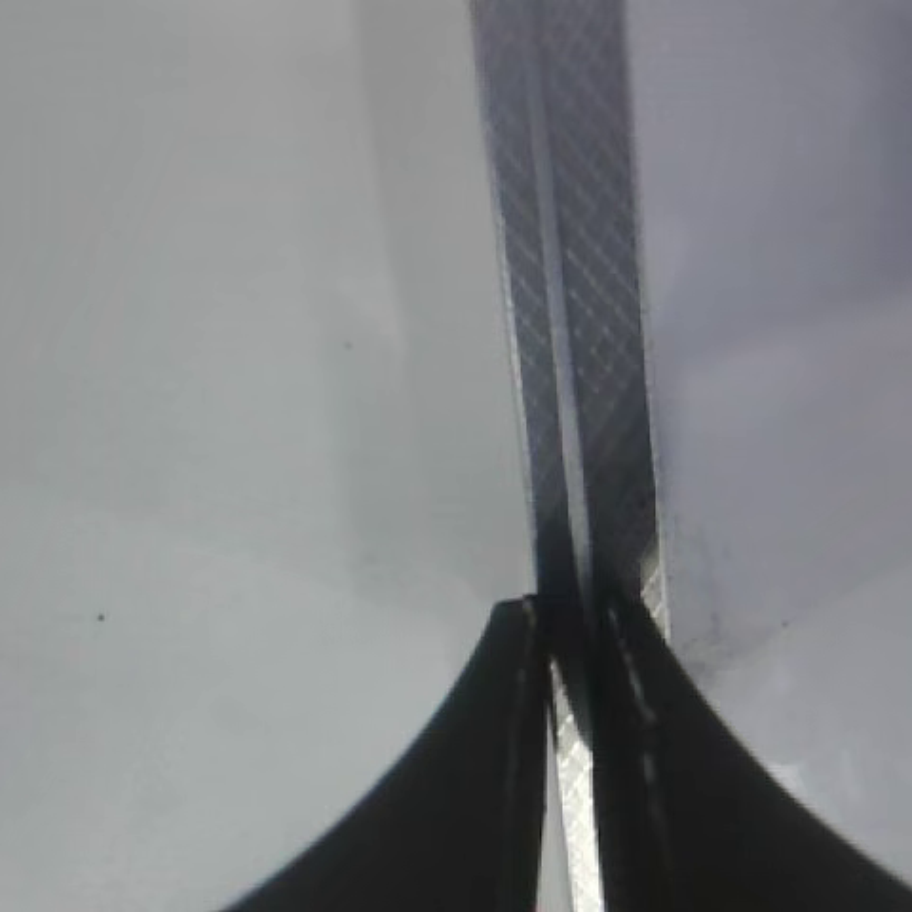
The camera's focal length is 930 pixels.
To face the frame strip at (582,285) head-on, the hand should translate 0.001 m to the right and 0.050 m up.
